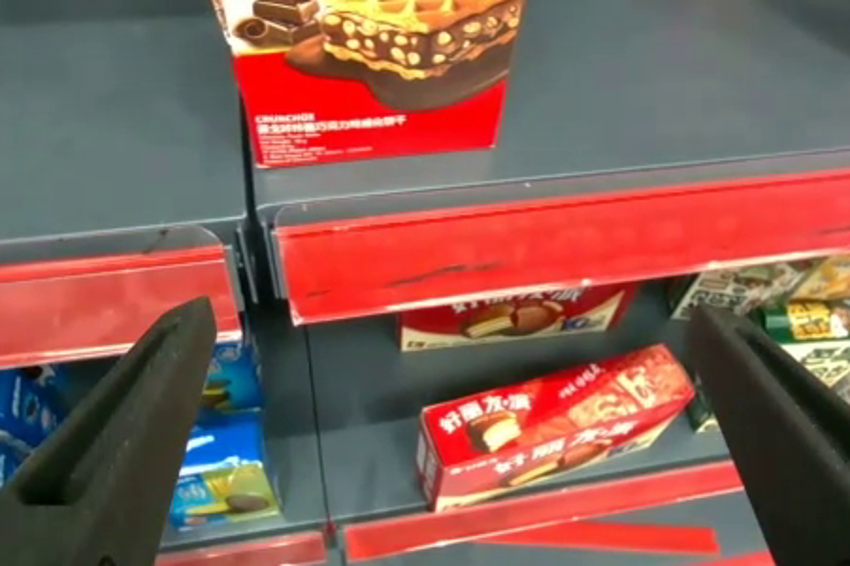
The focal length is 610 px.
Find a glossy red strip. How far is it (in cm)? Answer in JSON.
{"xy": [374, 265], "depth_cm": 22.5}
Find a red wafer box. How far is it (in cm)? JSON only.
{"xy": [513, 434], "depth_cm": 47.6}
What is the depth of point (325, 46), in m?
0.190
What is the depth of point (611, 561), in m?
0.885
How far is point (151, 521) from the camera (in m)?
0.093
